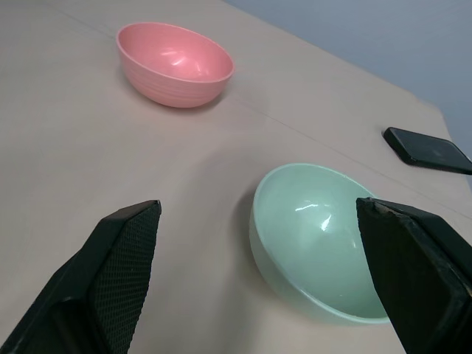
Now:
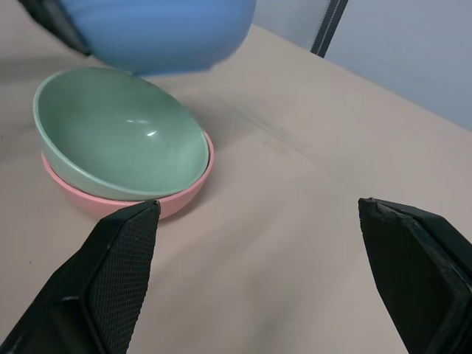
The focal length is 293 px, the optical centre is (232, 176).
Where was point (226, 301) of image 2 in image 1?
[79, 171]
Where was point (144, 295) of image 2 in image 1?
on the gripper
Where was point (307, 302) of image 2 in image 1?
[157, 165]
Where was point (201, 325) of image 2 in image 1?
[52, 189]
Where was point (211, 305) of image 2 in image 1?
[63, 175]
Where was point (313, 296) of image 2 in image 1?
[162, 161]
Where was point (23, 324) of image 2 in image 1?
on the gripper
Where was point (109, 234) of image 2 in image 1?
on the gripper
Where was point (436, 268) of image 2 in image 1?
on the gripper
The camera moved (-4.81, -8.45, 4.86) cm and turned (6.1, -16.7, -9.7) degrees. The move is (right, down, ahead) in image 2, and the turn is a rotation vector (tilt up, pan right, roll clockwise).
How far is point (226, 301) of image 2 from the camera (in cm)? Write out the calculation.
Same point in image 1: (79, 171)
Lens distortion: small
With the camera's turn undone = (79, 171) rotated by (-6.1, 16.7, 9.7) degrees = (176, 185)
Parallax in y = 185 - 301 = -116 px
Pixels from centre = 185 - 176 = 9 px
Depth = (focal length · move down - pixels from centre · move ahead) / parallax = (293 · (-8.45) - 9 · 4.86) / (-116) = (-2475.85 - 43.74) / (-116) = -2519.59 / (-116) = 21.7 cm
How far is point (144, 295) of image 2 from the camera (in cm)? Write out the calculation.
Same point in image 1: it moves with the camera, so can't triangulate
Depth ≈ 8.5 cm
